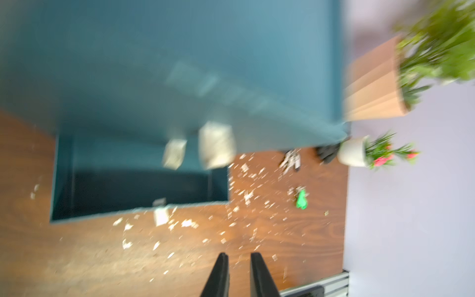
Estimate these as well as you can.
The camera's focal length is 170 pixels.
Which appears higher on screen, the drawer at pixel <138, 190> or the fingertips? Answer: In the photo, the drawer at pixel <138, 190> appears higher than the fingertips.
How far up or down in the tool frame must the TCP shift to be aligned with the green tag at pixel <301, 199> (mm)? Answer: It's 220 mm down.
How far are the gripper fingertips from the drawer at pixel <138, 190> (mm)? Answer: I'd put it at 203 mm.
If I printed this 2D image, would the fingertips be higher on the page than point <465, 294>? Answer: Yes.
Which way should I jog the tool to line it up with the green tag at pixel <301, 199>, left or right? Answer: Right, judging by the image.
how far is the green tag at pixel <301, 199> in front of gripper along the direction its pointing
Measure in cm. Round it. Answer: Around 32 cm forward.
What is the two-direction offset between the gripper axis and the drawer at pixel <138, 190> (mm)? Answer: Shift 142 mm left and 55 mm down.
